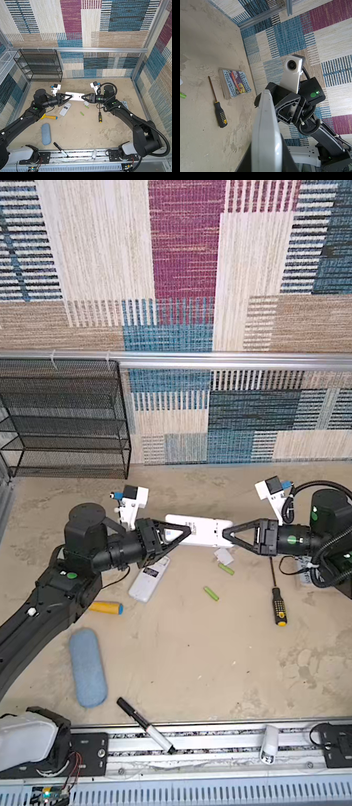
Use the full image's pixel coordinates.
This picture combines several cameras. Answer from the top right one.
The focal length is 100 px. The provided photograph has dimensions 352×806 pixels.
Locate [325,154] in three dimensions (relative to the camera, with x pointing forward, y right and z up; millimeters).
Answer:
(404, 248, -267)

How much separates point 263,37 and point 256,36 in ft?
0.204

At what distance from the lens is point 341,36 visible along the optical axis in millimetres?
583

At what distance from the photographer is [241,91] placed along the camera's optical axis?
1.675ft

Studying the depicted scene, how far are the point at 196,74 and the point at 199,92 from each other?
0.191 ft

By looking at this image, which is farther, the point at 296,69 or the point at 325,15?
the point at 325,15

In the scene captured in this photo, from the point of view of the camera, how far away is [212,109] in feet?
1.208

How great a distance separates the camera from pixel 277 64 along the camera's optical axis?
731 millimetres

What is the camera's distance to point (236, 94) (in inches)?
18.37

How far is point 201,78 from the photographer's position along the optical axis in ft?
1.148

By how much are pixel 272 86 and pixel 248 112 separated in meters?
0.419

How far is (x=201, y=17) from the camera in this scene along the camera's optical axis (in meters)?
0.400

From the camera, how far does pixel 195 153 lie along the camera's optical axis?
28.6 cm

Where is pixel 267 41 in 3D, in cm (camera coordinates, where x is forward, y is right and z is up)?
(72.7, 1.2, 31.7)

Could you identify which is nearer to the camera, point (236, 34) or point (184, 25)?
point (184, 25)

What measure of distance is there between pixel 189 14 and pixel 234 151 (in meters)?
0.534

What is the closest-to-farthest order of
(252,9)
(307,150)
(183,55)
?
1. (183,55)
2. (307,150)
3. (252,9)
